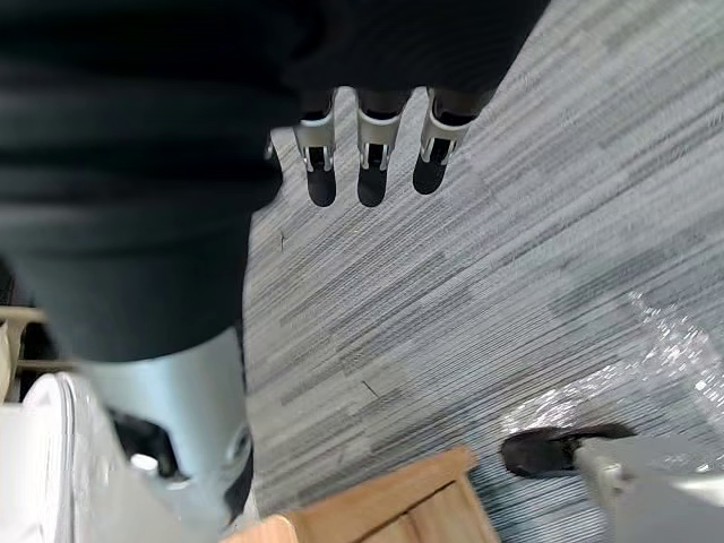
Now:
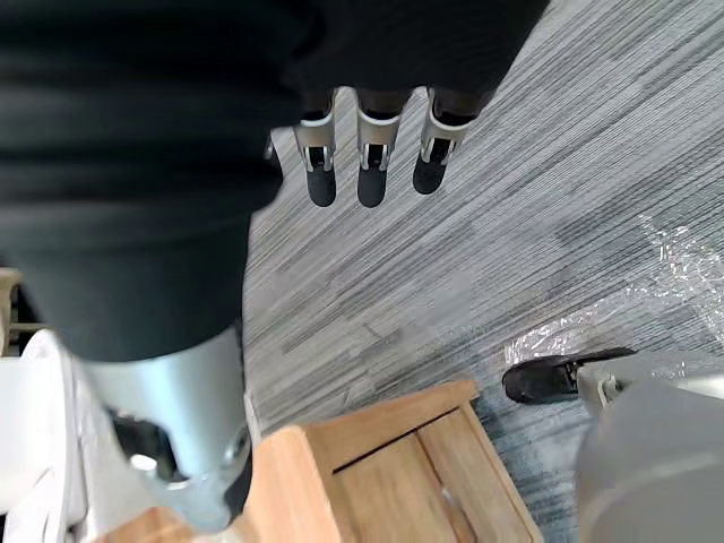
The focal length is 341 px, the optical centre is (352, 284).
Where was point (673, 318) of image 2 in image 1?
[665, 397]
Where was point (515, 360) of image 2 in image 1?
[512, 429]
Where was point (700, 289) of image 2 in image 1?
[690, 369]
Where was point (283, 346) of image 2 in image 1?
[282, 397]
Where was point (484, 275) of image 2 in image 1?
[481, 341]
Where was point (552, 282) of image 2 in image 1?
[546, 352]
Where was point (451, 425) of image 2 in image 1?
[446, 503]
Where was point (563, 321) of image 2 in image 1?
[559, 392]
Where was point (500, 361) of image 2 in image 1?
[497, 429]
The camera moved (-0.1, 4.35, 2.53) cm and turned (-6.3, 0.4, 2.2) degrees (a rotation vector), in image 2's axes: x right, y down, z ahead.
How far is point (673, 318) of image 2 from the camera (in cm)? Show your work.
In image 1: (665, 397)
Lens distortion: small
Without the rotation = (665, 397) rotated by (6.3, -0.4, -2.2) degrees = (655, 345)
Parallax in y = 345 - 318 = 27 px
Pixels from centre = 345 - 284 = 61 px
Depth = (focal length * move down - pixels from centre * move ahead) / parallax = (341 * 4.35 - 61 * 2.53) / 27 = (1483.35 - 154.33) / 27 = 1329.02 / 27 = 49.2 cm
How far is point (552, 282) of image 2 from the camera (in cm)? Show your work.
In image 1: (546, 352)
Lens distortion: small
Without the rotation = (546, 352) rotated by (6.3, -0.4, -2.2) degrees = (542, 306)
Parallax in y = 306 - 282 = 24 px
Pixels from centre = 306 - 284 = 22 px
Depth = (focal length * move down - pixels from centre * move ahead) / parallax = (341 * 4.35 - 22 * 2.53) / 24 = (1483.35 - 55.66) / 24 = 1427.69 / 24 = 59.5 cm
